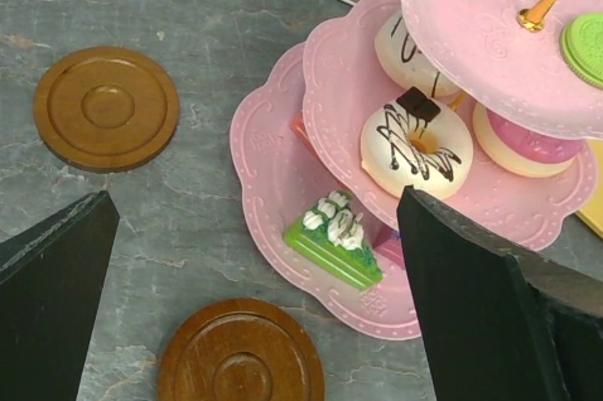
Does the end effector have to travel left to line up with the pink donut located at (x=534, y=154)?
No
Would a 10in advance of the TCP along its approach vector fall short of the pink donut located at (x=534, y=154)?
No
Along the approach axis, how far is the brown saucer located at (x=240, y=381) ahead of the jaws? Tell me briefly.
The brown saucer located at (x=240, y=381) is 0.8in ahead.
For alignment with the brown saucer located at (x=240, y=381), is a rightward move of the end effector required?
No
